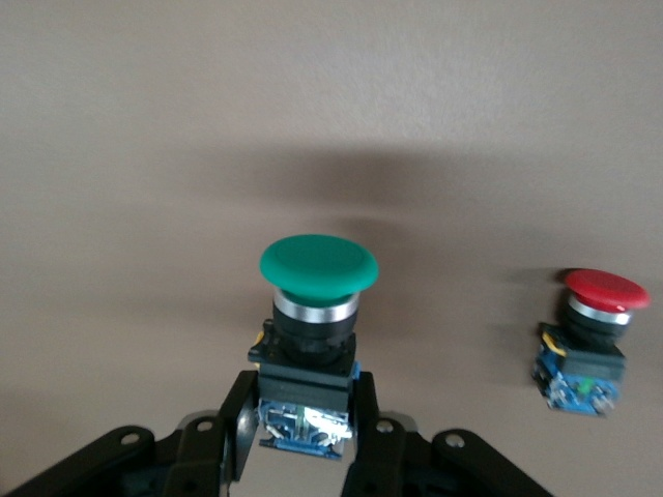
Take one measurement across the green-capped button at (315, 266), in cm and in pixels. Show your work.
Real size ≈ 3.9 cm
Edges: (263, 254), (373, 281)
Apparent size = √((373 − 263)² + (281 − 254)²) = 113 px
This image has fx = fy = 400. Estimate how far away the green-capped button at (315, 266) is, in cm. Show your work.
Distance from the camera = focal length × real size / apparent size = 400 × 3.9 / 113 = 13.8 cm
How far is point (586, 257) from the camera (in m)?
0.229
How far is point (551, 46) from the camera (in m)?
0.201
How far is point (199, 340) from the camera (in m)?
0.278
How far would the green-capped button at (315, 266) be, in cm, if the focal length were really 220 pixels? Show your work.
Distance from the camera = focal length × real size / apparent size = 220 × 3.9 / 113 = 7.6 cm
